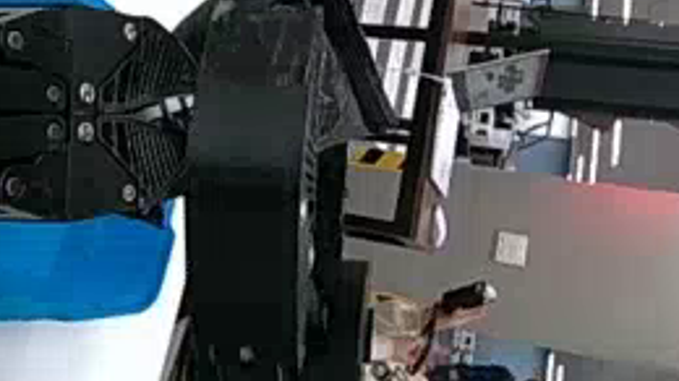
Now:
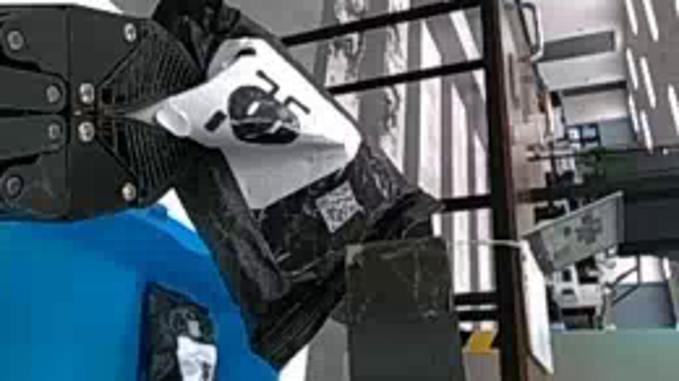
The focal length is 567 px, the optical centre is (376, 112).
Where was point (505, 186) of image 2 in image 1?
[443, 23]
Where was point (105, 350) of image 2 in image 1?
hidden
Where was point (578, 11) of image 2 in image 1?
out of view
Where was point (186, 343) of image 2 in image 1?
hidden
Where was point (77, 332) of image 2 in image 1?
out of view
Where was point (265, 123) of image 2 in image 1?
moved
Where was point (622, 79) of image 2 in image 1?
out of view
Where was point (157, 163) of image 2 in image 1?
on the gripper
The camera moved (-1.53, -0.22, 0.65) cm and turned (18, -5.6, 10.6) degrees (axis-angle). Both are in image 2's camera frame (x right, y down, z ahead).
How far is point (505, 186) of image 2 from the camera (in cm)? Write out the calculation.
In image 1: (443, 23)
Lens distortion: small
Without the rotation = (443, 23) rotated by (-18, 5.6, -10.6) degrees = (499, 185)
Shift in x = 499 - 505 = -6 px, too small to triangulate
Estimated depth ≈ 133.3 cm
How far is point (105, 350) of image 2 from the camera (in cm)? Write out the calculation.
In image 1: hidden, so can't triangulate
Estimated depth ≈ 43.3 cm
